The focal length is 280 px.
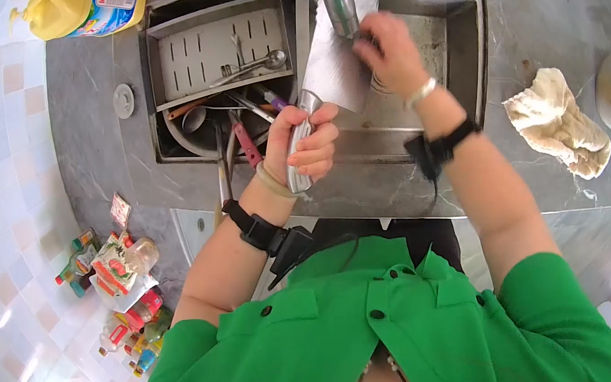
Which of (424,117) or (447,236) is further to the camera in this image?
(447,236)

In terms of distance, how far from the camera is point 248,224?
336mm

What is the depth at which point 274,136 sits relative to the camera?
12.70 inches

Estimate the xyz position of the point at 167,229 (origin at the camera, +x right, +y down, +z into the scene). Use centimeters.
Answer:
(-38.2, 10.9, 69.5)

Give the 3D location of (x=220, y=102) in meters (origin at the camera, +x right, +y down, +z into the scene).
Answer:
(-0.201, -0.197, 0.598)

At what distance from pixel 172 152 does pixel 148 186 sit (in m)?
0.133

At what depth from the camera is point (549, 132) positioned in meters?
0.378

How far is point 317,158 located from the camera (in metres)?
0.303

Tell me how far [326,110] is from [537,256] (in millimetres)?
281

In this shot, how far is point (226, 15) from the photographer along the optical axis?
1.752ft

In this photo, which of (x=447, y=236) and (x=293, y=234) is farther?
(x=447, y=236)

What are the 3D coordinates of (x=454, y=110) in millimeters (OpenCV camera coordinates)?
(180, -97, 294)

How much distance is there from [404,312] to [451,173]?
19.5 centimetres

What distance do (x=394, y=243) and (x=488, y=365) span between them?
0.968ft

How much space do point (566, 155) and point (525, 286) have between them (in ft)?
1.244

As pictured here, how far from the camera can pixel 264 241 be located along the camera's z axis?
13.38 inches

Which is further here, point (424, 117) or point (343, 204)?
point (343, 204)

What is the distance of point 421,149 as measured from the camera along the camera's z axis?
364 millimetres

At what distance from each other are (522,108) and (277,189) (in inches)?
17.32

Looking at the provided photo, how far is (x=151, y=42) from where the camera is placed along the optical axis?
1.683ft

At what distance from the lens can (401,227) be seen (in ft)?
2.004
